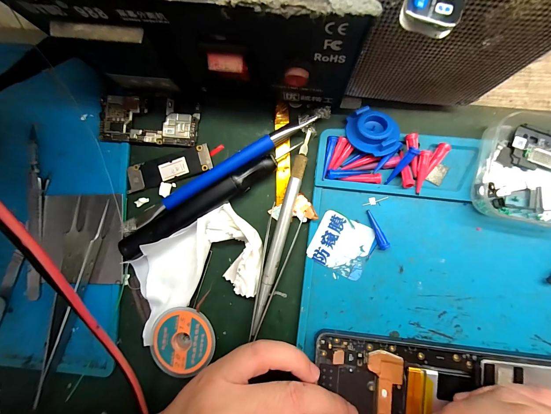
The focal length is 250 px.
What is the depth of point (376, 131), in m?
0.154
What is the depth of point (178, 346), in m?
0.165
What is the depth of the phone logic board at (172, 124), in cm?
18.1
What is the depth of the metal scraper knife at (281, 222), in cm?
16.7
